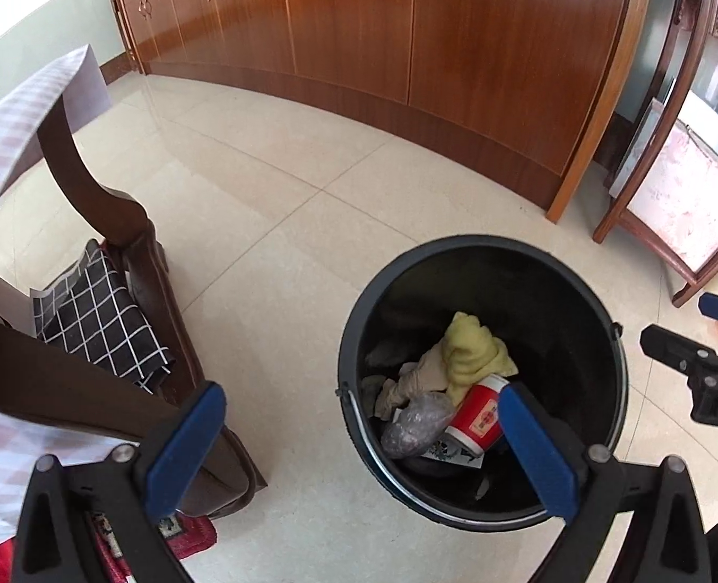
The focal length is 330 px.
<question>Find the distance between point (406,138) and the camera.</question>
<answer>Depth: 76.1 cm.</answer>
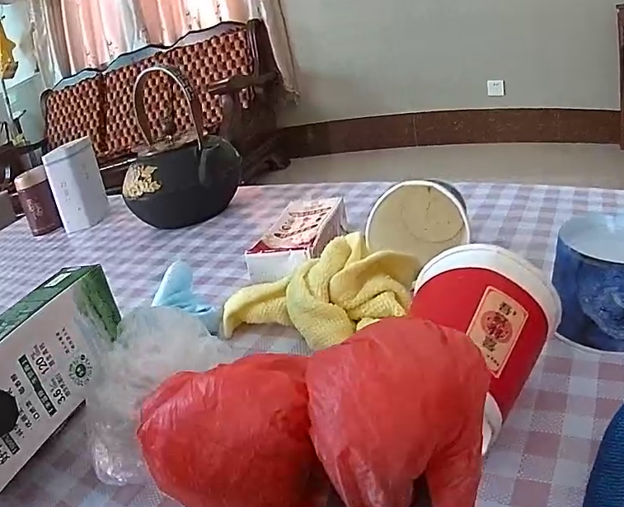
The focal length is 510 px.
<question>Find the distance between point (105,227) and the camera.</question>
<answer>Depth: 68.1 cm.</answer>
